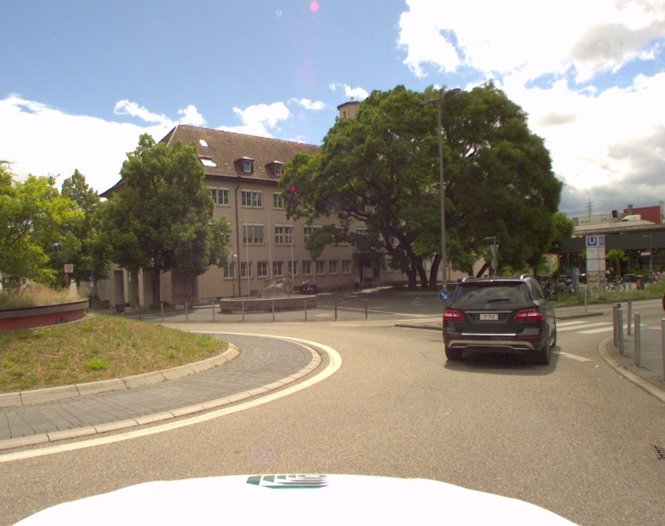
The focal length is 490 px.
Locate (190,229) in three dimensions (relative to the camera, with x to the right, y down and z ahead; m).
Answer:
(-9.69, -2.20, 32.29)

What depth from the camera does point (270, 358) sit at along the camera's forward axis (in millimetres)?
10782

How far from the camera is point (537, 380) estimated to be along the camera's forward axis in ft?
27.3

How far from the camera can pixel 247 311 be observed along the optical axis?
1082 inches

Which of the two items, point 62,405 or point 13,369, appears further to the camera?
point 13,369

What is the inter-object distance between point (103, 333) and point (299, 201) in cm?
3401

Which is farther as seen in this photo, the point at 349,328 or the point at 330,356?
the point at 349,328

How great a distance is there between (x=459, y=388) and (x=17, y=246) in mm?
9522

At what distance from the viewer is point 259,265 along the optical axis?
48538 mm

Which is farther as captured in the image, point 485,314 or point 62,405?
point 485,314

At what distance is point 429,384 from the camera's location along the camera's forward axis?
7.90 meters

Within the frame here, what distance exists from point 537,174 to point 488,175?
441cm

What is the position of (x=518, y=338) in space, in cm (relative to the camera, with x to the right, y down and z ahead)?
(329, 136, 931)

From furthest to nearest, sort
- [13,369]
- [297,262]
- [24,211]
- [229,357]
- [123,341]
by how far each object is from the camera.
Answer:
1. [297,262]
2. [229,357]
3. [123,341]
4. [24,211]
5. [13,369]

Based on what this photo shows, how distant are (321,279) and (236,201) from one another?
1293 centimetres

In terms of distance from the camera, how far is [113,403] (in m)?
6.43

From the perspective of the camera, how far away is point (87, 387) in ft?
23.5

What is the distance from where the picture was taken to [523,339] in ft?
30.3

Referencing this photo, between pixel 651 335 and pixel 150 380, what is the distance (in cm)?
1295

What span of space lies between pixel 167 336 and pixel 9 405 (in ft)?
15.1

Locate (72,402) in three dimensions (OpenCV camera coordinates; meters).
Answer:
(-3.73, 1.96, 6.57)

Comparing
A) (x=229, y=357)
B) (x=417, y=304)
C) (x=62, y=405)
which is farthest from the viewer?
(x=417, y=304)

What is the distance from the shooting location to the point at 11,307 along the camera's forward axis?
8809 mm
